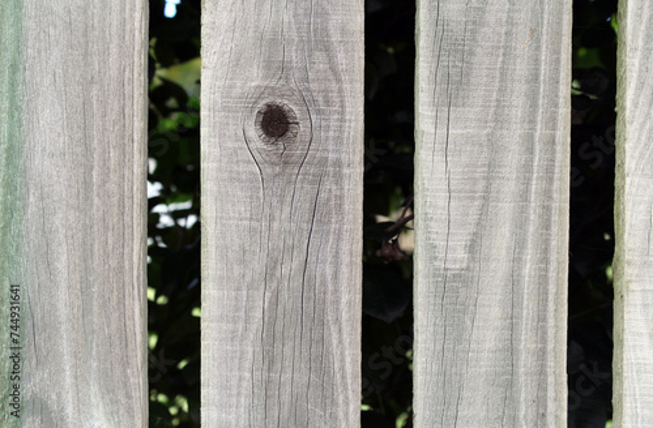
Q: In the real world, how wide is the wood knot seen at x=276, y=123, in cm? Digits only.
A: 2.3
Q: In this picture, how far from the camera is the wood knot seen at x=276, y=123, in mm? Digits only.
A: 500
